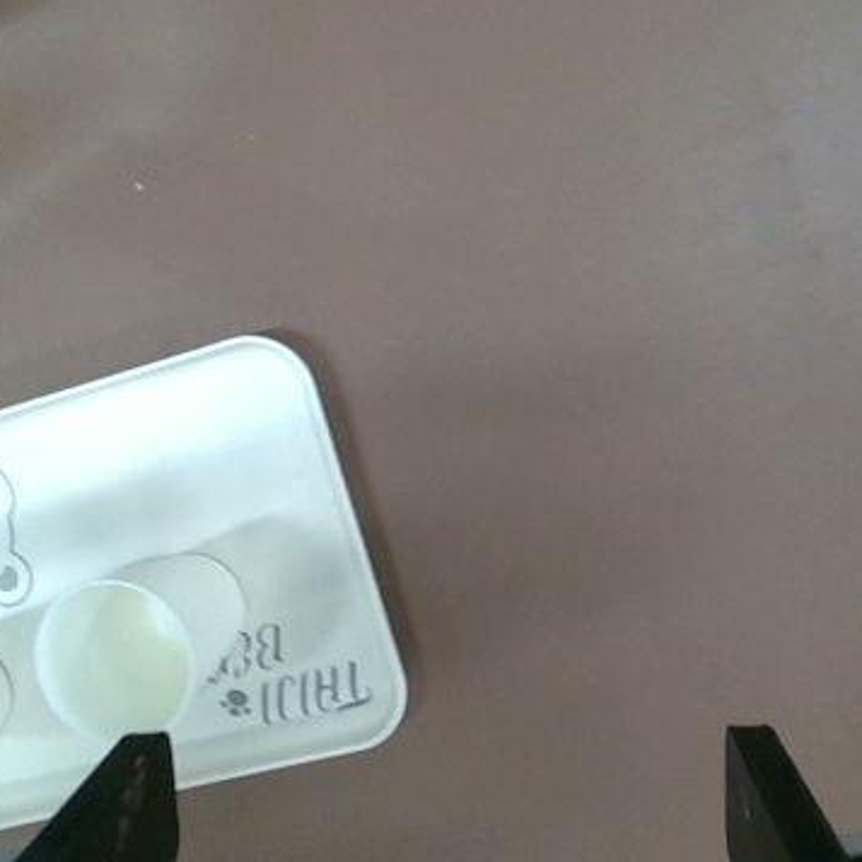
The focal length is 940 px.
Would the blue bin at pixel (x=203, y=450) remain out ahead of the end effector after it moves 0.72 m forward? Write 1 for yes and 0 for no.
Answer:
Not in frame
